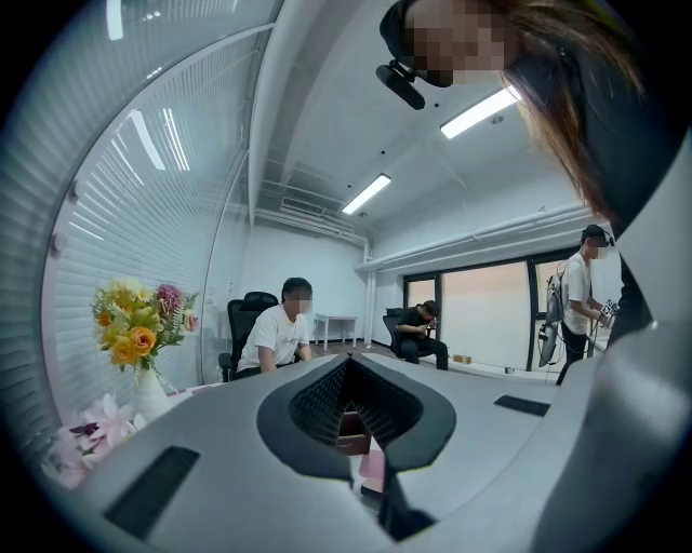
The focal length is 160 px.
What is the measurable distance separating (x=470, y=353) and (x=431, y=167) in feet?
10.82

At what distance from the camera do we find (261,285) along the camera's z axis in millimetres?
3096

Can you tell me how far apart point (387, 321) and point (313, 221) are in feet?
8.32

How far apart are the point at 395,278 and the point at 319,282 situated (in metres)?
1.82

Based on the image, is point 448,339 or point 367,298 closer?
point 448,339

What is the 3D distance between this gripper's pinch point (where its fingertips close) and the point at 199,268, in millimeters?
1176

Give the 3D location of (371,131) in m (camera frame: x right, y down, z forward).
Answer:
(0.350, -2.008, 1.807)

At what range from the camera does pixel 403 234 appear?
344.4 cm

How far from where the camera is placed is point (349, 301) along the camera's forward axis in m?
4.09

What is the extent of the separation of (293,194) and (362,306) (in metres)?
3.19

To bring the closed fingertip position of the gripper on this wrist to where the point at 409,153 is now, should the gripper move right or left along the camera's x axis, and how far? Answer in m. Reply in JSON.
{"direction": "right", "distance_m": 0.962}

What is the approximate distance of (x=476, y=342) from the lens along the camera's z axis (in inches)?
89.88

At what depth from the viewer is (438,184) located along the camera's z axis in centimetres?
259.0

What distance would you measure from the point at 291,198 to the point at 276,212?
44.0cm

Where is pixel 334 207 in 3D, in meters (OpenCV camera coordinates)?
(-0.270, -1.602, 3.665)

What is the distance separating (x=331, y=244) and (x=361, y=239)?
0.79 metres

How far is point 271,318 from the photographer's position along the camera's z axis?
1.00 metres

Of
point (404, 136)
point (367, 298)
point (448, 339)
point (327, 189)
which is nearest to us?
point (404, 136)

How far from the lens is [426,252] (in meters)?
2.71

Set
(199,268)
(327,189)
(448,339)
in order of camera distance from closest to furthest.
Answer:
(199,268) < (448,339) < (327,189)

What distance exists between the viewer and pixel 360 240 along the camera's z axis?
4133 mm

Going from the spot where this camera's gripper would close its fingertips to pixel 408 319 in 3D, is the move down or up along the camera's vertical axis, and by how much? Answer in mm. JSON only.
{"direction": "down", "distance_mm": 569}

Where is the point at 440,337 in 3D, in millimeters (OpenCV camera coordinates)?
(1889, 1242, 2882)

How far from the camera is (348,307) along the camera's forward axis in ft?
13.29

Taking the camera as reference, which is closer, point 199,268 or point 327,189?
point 199,268

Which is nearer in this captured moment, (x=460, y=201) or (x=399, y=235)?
(x=460, y=201)

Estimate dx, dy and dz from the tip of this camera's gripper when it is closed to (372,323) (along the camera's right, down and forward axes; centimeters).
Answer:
(67.9, 119.8, 401.3)
